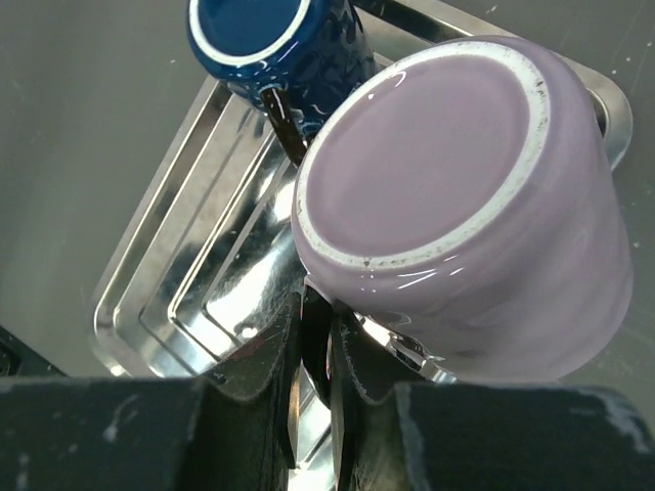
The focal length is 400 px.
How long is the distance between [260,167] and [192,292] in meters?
0.108

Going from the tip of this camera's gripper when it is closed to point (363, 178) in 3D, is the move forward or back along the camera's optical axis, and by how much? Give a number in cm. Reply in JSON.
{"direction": "back", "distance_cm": 3.9}

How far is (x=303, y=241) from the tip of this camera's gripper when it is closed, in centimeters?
4.4

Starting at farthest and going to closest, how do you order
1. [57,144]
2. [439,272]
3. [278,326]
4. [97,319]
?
[57,144]
[97,319]
[278,326]
[439,272]

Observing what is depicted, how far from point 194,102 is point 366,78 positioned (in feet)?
0.455

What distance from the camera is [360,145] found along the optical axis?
116mm

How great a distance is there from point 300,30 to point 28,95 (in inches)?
12.99

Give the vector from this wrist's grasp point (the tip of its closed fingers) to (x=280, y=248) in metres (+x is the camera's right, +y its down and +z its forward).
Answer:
(-0.029, -0.021, 0.134)

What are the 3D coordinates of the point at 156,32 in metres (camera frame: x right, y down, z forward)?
(-0.141, -0.178, 0.326)

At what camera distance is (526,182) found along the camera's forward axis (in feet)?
0.259

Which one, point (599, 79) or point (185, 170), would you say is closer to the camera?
point (599, 79)

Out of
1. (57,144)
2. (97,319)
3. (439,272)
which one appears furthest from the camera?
(57,144)

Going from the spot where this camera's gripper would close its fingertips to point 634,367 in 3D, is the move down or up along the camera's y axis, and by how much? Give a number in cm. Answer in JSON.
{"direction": "down", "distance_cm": 4.4}

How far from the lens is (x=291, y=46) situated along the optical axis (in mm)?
192

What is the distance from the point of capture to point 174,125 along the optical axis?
1.040 feet

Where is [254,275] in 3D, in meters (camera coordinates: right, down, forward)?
(-0.053, 0.019, 0.290)

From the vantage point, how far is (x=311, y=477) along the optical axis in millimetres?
271

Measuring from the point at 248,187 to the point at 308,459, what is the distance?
19.5 cm

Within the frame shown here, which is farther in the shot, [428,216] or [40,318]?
[40,318]

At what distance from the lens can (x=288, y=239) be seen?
28.2cm

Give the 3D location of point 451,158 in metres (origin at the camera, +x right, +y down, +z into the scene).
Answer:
(0.029, -0.021, 0.093)

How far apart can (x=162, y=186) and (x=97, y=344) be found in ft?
0.466

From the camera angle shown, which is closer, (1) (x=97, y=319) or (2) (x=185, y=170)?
(2) (x=185, y=170)

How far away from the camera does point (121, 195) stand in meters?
0.334

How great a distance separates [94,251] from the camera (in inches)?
13.47

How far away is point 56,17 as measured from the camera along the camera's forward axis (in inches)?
14.35

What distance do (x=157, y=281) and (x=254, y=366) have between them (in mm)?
265
